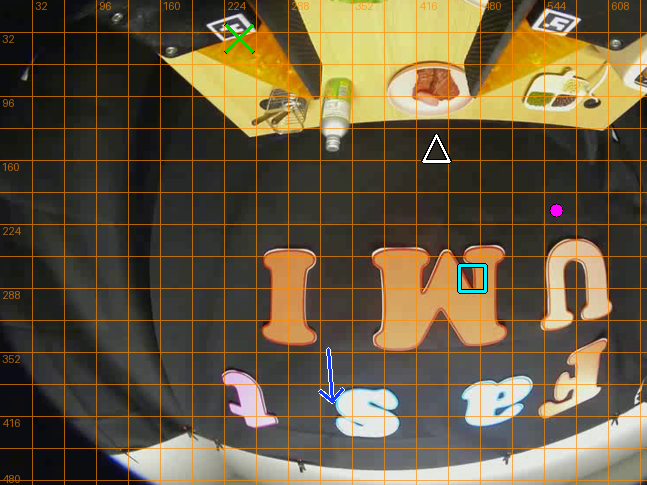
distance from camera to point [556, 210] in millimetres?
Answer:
about 665 mm
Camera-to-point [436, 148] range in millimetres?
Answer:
about 753 mm
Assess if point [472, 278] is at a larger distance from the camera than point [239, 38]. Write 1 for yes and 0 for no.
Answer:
1
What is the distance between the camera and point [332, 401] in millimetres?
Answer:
about 741 mm
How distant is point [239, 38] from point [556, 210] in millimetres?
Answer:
about 949 mm
